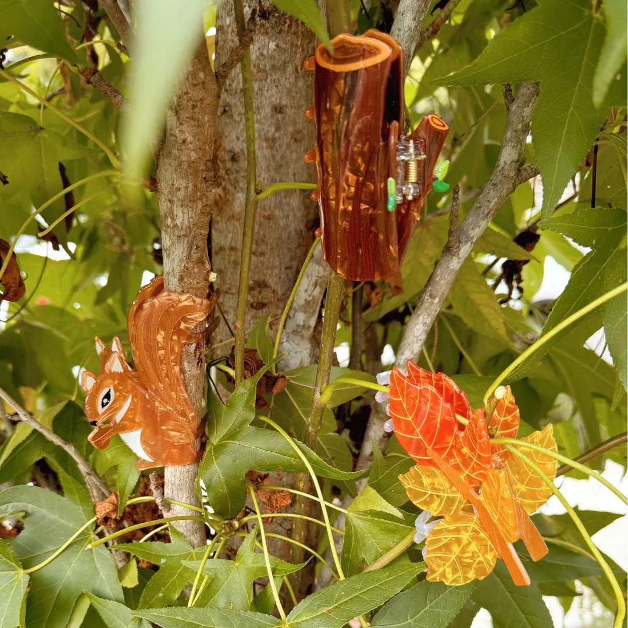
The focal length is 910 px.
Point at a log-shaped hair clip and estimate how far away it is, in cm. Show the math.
Position in the image: (367, 156)
Edges: (361, 36), (375, 279)
Size in the image = √((375 - 361)² + (279 - 36)²) = 243 px
Actual size ≈ 9.5 cm
Distance = focal length · actual size / size in the image = 910 · 9.5 / 243 = 35.6 cm
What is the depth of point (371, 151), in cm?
35.0
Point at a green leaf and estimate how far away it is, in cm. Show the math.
Position in the image: (255, 457)
Edges: (199, 475), (359, 473)
Size in the image = √((359 - 199)² + (475 - 473)²) = 160 px
Actual size ≈ 7.3 cm
Distance = focal length · actual size / size in the image = 910 · 7.3 / 160 = 41.5 cm
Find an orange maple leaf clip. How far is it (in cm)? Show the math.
Position in the image: (468, 477)
Edges: (410, 361), (516, 584)
Size in the image = √((516 - 410)² + (584 - 361)²) = 247 px
Actual size ≈ 10.1 cm
Distance = focal length · actual size / size in the image = 910 · 10.1 / 247 = 37.2 cm
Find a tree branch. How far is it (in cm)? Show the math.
Position in the image: (463, 249)
Edges: (359, 488), (538, 89)
Size in the image = √((538 - 359)² + (488 - 89)²) = 437 px
Actual size ≈ 21.1 cm
Distance = focal length · actual size / size in the image = 910 · 21.1 / 437 = 43.9 cm
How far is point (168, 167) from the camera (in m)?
0.395
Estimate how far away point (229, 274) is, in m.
0.507
